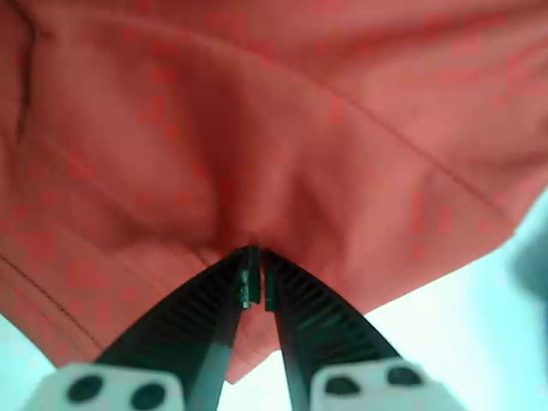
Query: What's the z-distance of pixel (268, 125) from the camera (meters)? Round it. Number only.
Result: 0.13
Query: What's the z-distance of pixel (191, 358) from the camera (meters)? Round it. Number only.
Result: 0.08
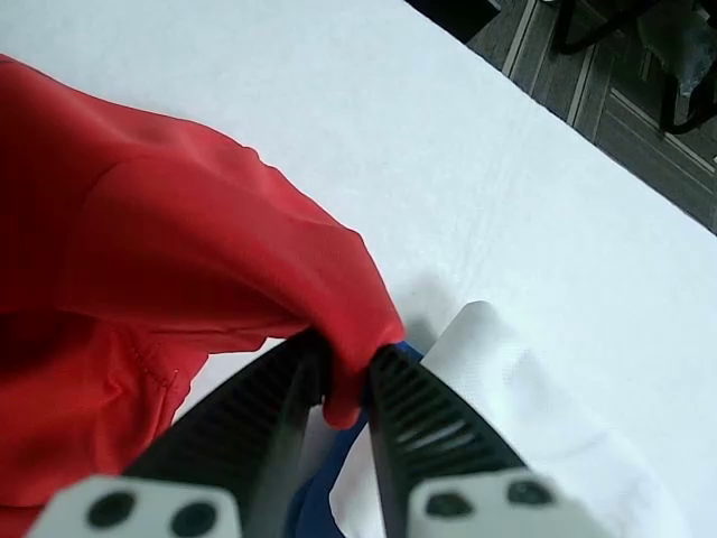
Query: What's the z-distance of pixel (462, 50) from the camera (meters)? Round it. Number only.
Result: 0.31
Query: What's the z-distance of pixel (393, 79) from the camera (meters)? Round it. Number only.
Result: 0.29
